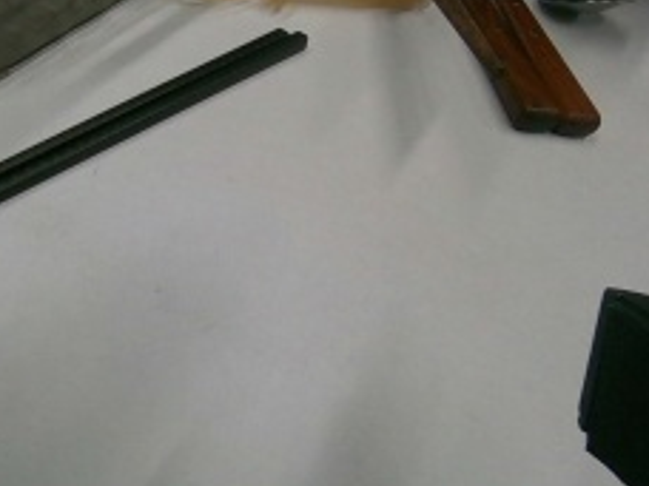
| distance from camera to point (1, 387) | 0.137 m |
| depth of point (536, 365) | 0.183 m |
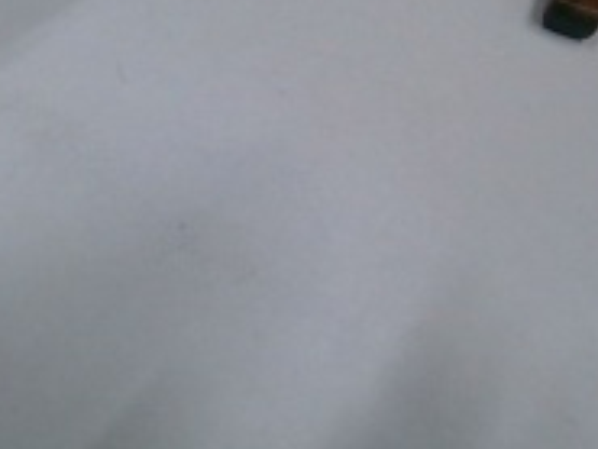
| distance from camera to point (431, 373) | 0.147 m |
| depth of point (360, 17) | 0.212 m |
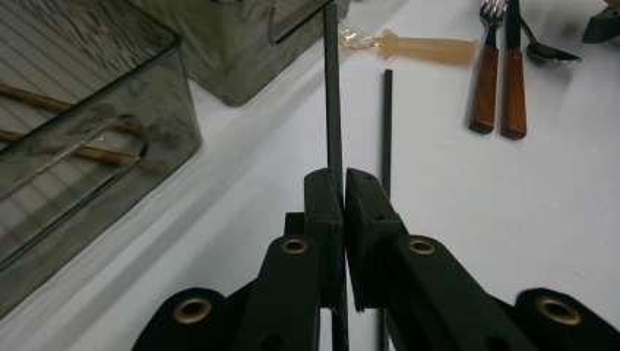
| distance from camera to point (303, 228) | 0.083 m |
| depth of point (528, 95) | 0.264 m |
